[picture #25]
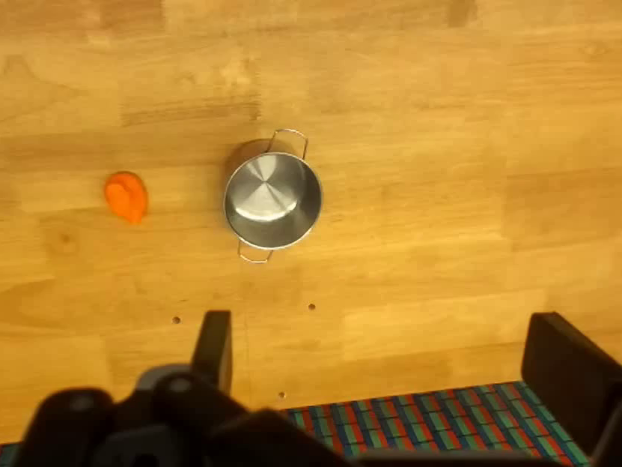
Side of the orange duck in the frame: left.
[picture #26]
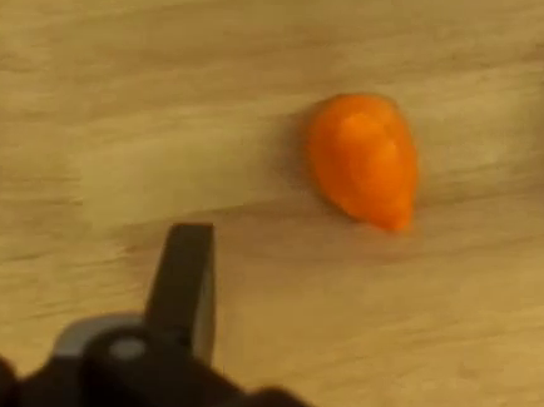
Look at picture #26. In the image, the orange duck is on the right.
